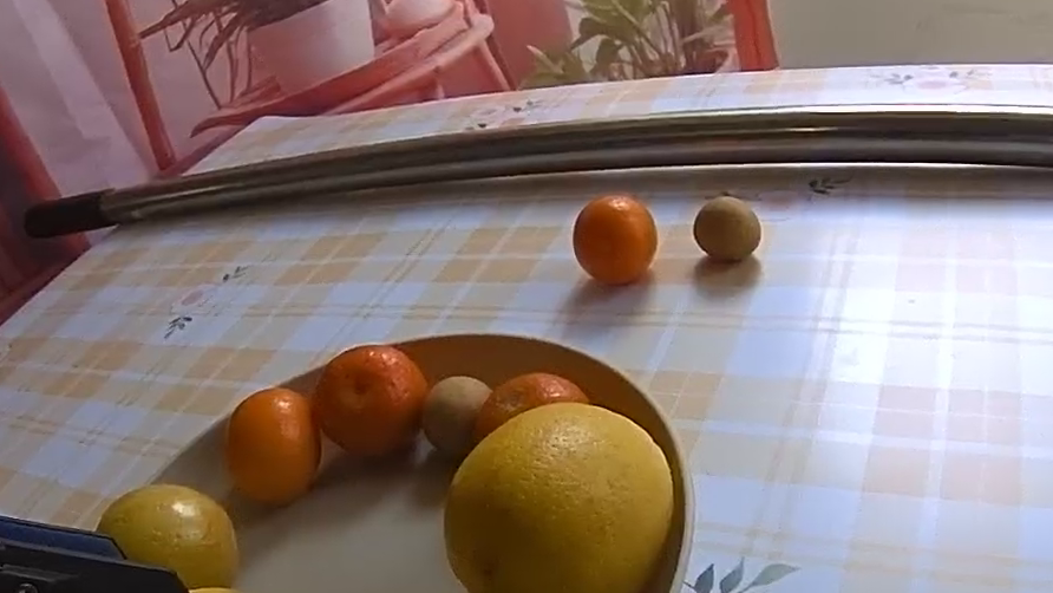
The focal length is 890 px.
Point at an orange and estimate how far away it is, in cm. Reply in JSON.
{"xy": [372, 392], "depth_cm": 29.7}
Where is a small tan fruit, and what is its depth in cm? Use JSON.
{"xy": [451, 403], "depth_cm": 29.1}
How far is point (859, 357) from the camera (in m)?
0.27
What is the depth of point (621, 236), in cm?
34.1
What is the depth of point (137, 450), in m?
0.39
